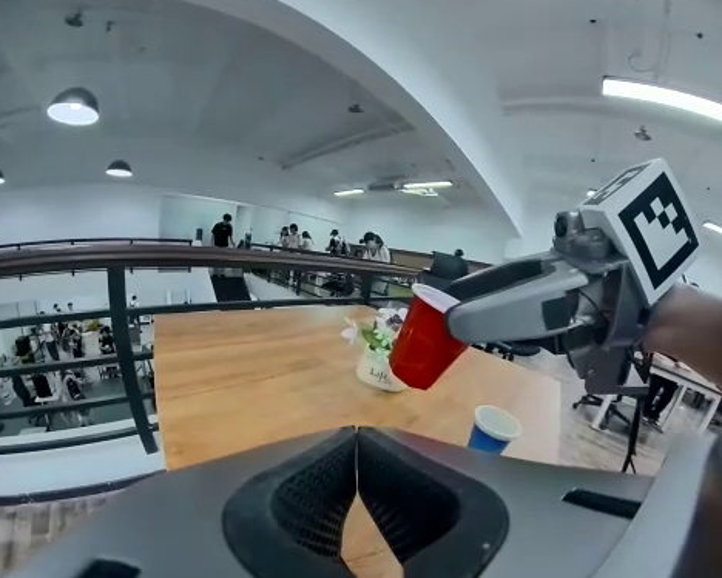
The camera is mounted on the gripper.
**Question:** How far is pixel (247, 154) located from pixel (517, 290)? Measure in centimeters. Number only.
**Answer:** 647.6

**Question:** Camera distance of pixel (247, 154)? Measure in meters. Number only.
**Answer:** 4.970

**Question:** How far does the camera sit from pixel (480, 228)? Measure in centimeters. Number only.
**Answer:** 513.1

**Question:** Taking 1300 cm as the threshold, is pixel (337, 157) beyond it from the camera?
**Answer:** no

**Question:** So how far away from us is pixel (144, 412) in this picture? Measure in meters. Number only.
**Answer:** 0.670

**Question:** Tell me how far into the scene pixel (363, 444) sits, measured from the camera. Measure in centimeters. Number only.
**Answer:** 9.0

